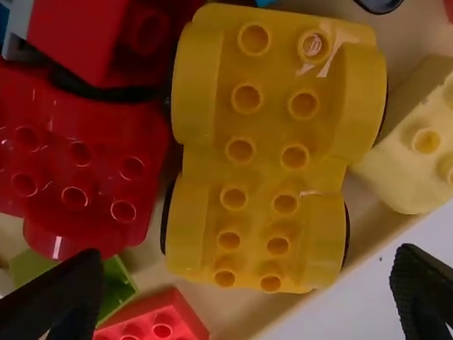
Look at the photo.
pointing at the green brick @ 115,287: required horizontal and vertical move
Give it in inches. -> 2.1 inches to the left, 1.6 inches down
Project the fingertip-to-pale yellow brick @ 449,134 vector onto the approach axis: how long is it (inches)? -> 0.8 inches
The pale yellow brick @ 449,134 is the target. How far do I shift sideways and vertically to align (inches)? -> 2.4 inches to the right, 1.2 inches up
